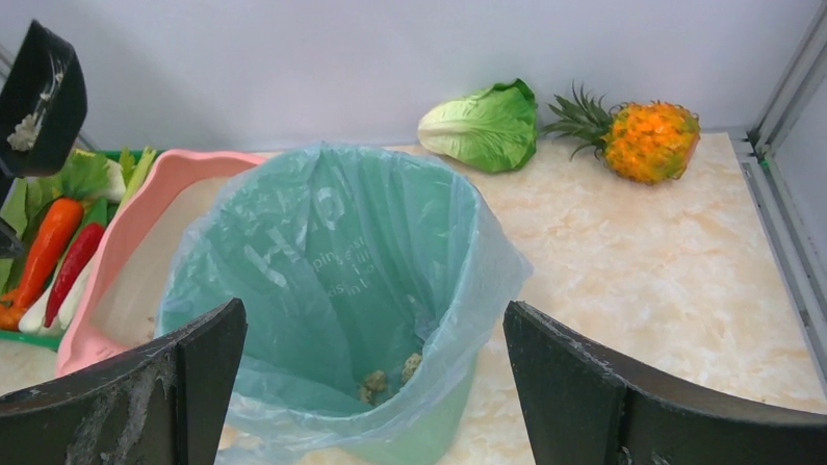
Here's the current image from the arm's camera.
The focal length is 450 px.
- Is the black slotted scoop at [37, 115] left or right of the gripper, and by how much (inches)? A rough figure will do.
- left 11 inches
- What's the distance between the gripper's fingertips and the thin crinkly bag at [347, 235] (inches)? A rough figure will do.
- about 11 inches
